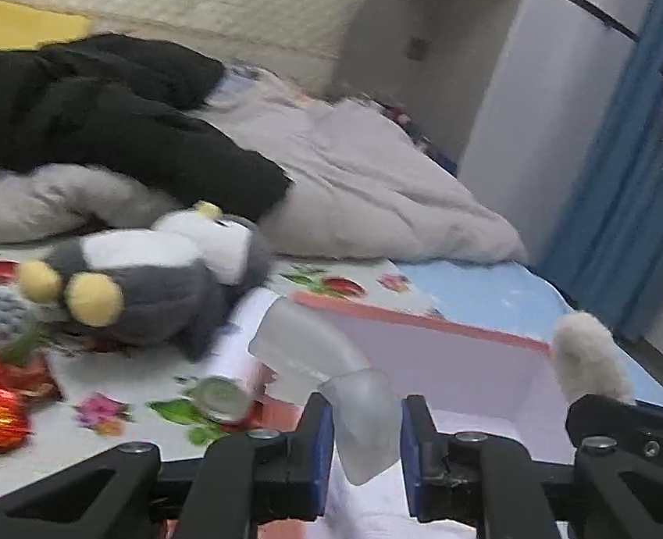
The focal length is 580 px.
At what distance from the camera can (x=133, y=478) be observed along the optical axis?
85 millimetres

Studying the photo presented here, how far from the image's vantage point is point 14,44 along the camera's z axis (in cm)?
148.9

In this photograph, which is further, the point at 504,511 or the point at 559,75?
the point at 559,75

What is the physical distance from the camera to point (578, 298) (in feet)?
8.32

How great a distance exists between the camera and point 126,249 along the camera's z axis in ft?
1.93

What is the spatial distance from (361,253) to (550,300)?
1.356ft

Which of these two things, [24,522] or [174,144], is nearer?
[24,522]

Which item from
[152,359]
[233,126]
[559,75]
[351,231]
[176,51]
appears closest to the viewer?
[152,359]

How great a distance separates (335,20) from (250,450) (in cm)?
225.3

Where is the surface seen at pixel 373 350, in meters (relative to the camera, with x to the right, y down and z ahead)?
(0.045, 0.087, 0.629)

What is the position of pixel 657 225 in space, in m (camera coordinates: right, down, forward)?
(1.381, -0.190, 2.205)

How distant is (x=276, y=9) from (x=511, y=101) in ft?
3.17

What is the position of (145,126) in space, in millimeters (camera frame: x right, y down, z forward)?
(-258, -197, 763)

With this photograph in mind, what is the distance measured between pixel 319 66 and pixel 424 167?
3.277 feet

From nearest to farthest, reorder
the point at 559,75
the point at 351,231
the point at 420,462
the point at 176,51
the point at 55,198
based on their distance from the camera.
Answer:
the point at 420,462 → the point at 55,198 → the point at 351,231 → the point at 176,51 → the point at 559,75

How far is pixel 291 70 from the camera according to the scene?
2.13 m

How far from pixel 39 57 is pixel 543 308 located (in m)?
1.01

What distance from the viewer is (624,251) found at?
2312 mm

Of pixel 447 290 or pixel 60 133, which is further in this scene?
pixel 447 290

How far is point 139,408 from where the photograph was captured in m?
0.54

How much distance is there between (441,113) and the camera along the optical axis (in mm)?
2301

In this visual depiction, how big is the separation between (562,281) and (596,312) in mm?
283

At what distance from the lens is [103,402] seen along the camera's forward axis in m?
0.53
